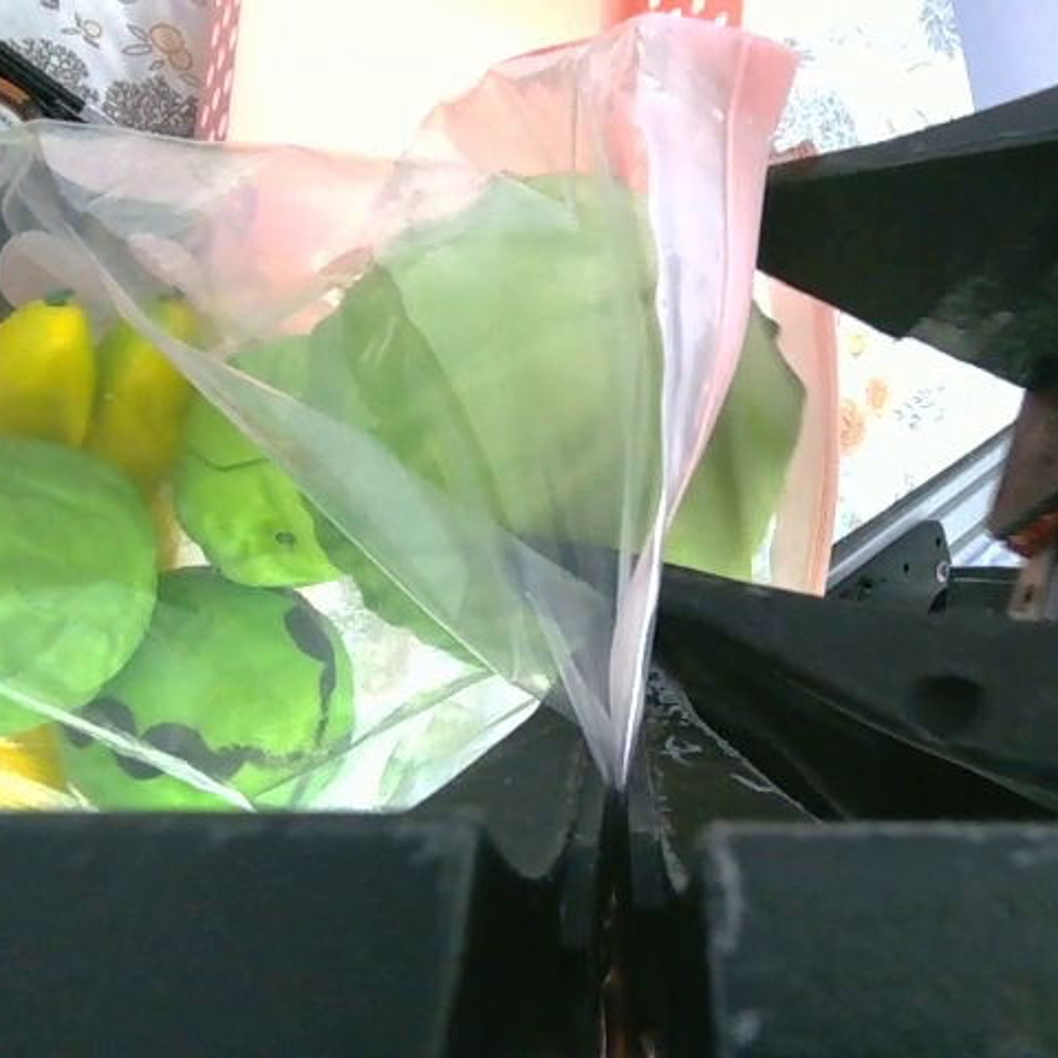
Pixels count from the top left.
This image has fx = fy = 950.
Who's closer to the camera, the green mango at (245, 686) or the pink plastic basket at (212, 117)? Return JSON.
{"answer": "green mango"}
